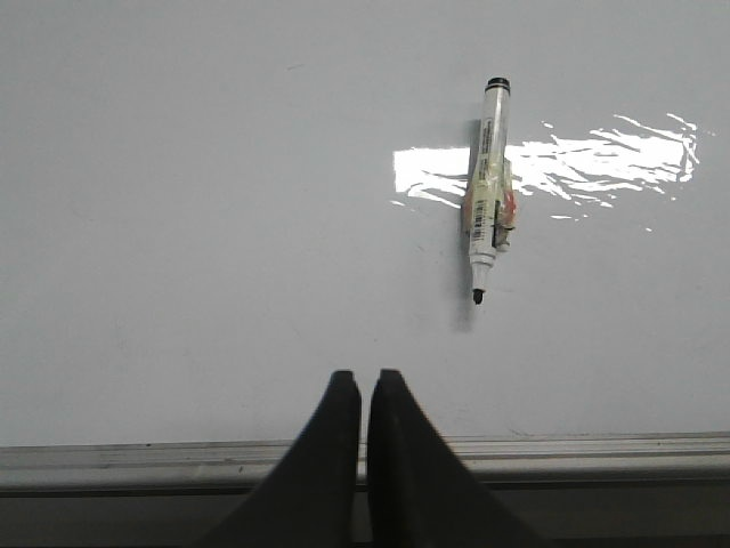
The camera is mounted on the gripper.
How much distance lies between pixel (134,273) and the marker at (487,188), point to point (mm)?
204 mm.
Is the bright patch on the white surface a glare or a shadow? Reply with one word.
Glare
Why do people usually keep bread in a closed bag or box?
It keeps the bread from drying out and going stale too quickly.
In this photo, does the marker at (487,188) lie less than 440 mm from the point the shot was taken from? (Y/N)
Y.
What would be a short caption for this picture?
Marker stuck on a whiteboard
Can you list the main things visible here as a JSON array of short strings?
["marker", "white glossy board", "metal rail", "dark gripper fingers"]
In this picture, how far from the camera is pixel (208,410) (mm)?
295 mm.
